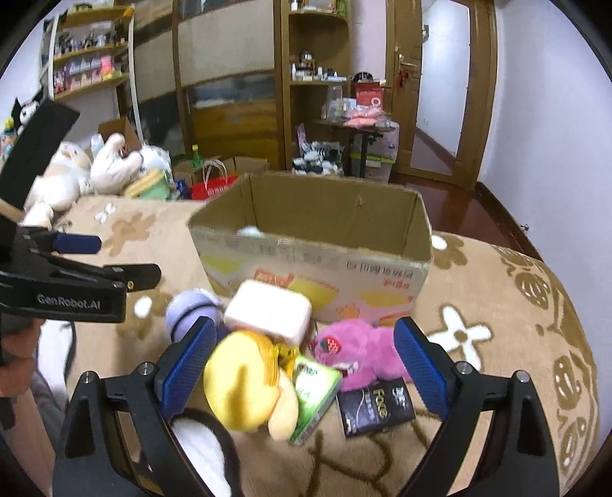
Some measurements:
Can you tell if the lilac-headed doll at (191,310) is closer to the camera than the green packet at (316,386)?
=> nope
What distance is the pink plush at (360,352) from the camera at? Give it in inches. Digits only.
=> 7.6
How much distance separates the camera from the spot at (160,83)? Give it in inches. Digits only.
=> 41.7
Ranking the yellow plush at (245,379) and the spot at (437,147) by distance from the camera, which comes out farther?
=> spot at (437,147)
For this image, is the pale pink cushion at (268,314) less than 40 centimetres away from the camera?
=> yep
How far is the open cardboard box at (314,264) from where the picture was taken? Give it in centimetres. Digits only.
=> 20.4
